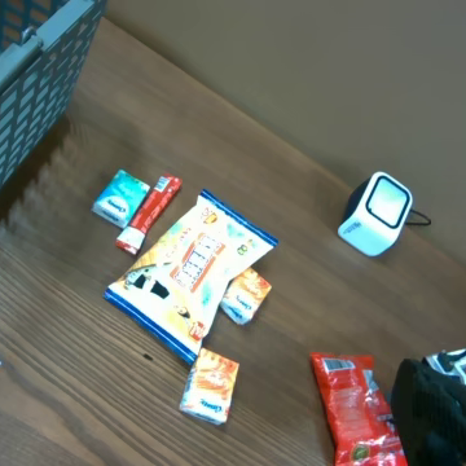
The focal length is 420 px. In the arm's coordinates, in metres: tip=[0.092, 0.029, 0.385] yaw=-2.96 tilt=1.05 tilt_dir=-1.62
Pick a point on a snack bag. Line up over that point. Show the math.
Snack bag: at (170, 290)
Spot straight below the gripper: (32, 461)
Offset right in the image ≈ 0.132 m
Offset up in the image ≈ 0.197 m
Image right, in the arm's axes = (cos(yaw), sin(yaw)) = (cos(-2.96), sin(-2.96)) = (-0.984, -0.181)
Image up, in the arm's axes = (-sin(yaw), cos(yaw)) = (0.181, -0.984)
Move = offset right * image right + offset up * image up = 0.132 * (-0.984, -0.181) + 0.197 * (0.181, -0.984) = (-0.094, -0.218) m
Target = tip + move = (0.092, 0.029) + (-0.094, -0.218) = (-0.002, -0.189) m
Distance to move = sqrt((-0.094)^2 + (-0.218)^2) = 0.237 m
Lined up to begin with (within 0.02 m)? 0.237 >= 0.02, so no
